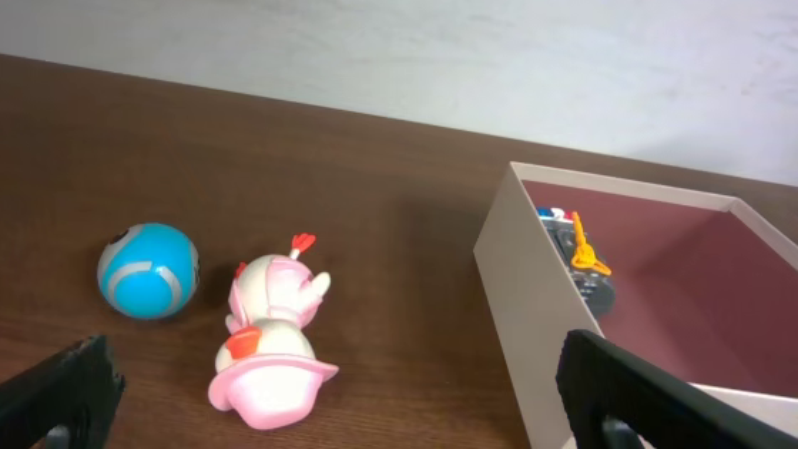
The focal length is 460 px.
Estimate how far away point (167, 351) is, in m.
0.281
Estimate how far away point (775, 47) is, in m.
0.559
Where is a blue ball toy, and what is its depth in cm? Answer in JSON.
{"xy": [150, 258], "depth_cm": 26.6}
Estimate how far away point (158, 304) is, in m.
0.270
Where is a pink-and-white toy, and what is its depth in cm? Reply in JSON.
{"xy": [271, 377], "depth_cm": 22.7}
